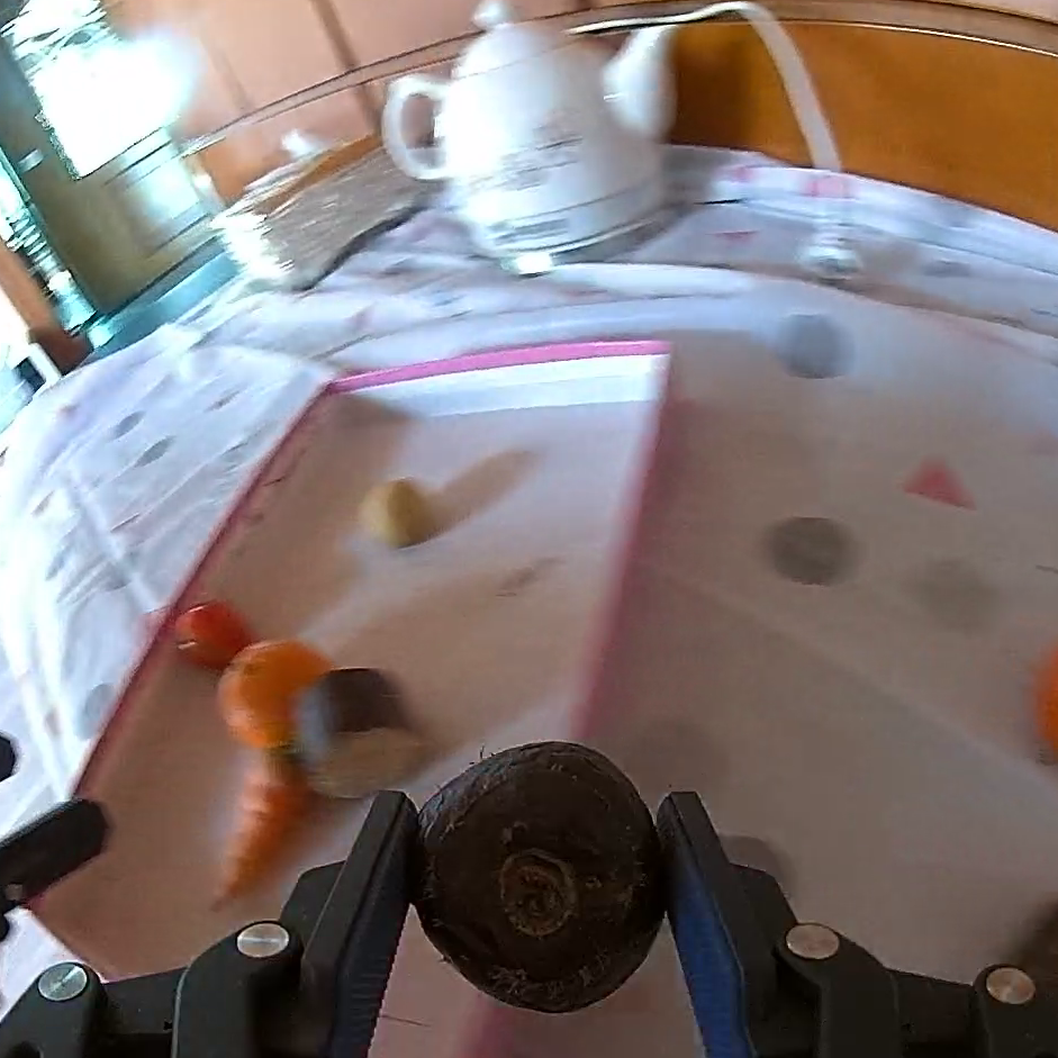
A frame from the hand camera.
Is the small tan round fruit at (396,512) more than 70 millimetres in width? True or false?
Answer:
False.
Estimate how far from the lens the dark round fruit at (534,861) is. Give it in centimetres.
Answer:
About 10.0 centimetres.
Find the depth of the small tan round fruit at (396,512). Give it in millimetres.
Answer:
About 269 millimetres.
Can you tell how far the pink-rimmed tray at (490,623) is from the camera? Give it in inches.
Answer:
About 9.7 inches.
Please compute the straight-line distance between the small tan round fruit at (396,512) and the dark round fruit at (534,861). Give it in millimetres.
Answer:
About 195 millimetres.
